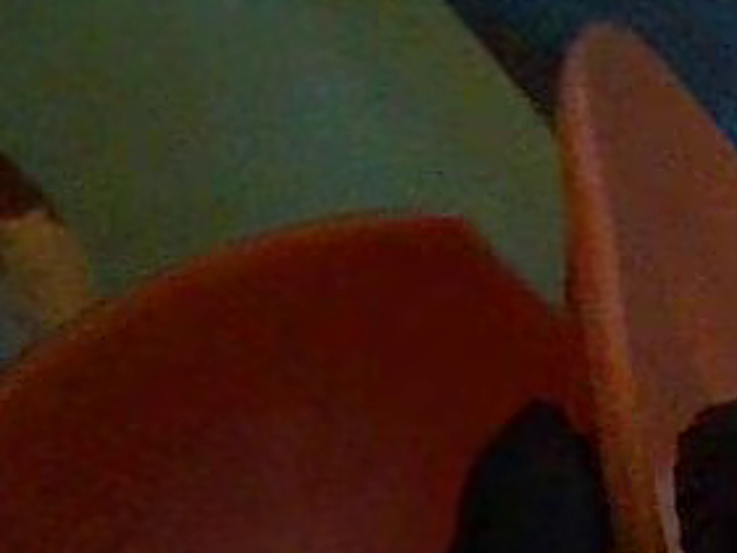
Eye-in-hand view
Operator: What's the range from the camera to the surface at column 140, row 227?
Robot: 23.8 centimeters.
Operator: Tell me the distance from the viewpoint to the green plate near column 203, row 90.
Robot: 25.4 centimeters.
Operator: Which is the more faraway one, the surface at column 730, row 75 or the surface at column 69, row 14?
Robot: The surface at column 730, row 75.
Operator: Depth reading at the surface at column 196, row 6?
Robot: 25.8 centimeters.
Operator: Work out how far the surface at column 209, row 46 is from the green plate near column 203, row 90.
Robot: 1.1 centimeters.
